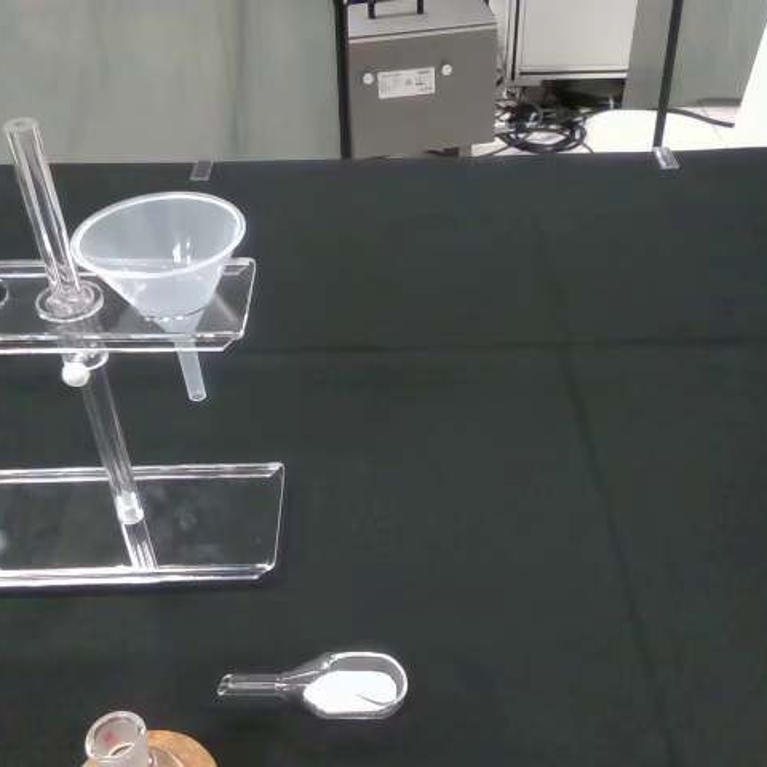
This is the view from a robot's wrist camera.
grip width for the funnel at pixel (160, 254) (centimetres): 7.5
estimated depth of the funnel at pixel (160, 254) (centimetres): 54.1
